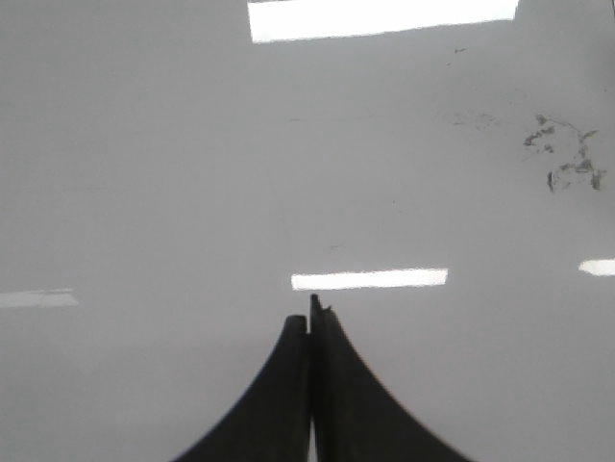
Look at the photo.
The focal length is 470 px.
What's the range from the camera to the surface at (368, 86) (centimeters)? A rough figure will do. Digits only.

34

quick check: the surface at (158, 437) or the surface at (308, 401) closer to cam?

surface at (308, 401)

distance camera the board located at (144, 173)
In centimeters, please. A rough figure will do. Digits only.

35

Depth-wise, the surface at (79, 161) or the surface at (259, 386): which comes first?

surface at (259, 386)

Along the viewing direction, how far away is the surface at (546, 418) (centimeters)? A rough figure will do. Digits only.

31

Report the depth value at the surface at (463, 418). In centimeters, please. A rough figure will do. Digits only.

31

how far between the surface at (158, 437) and the board located at (144, 173)
In centimeters, please. A rough figure will do. Digits only.

19

